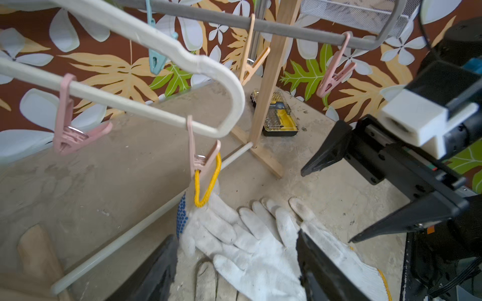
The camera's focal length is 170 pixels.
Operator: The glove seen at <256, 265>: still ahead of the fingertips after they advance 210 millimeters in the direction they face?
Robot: no
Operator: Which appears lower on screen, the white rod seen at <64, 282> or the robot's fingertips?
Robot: the white rod seen at <64, 282>
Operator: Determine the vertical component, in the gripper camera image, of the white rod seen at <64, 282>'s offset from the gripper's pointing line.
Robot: 171 millimeters down
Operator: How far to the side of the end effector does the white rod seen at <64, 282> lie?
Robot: 240 millimeters left
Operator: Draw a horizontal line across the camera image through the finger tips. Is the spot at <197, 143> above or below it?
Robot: above
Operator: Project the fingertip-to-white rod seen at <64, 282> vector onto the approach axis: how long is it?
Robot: roughly 66 millimeters
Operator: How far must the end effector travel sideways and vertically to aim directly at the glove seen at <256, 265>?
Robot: 30 millimeters right and 203 millimeters down
